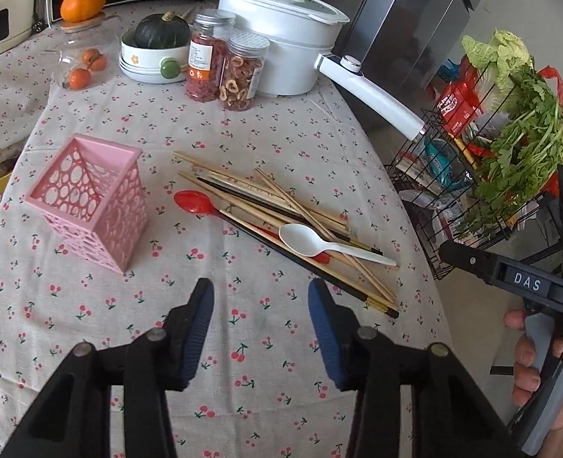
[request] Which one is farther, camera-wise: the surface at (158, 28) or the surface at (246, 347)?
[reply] surface at (158, 28)
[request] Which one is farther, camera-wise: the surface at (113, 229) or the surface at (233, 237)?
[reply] surface at (233, 237)
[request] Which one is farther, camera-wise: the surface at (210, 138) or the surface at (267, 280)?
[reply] surface at (210, 138)
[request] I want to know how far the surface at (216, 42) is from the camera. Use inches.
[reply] 10.9
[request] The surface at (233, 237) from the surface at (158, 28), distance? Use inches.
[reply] 14.4
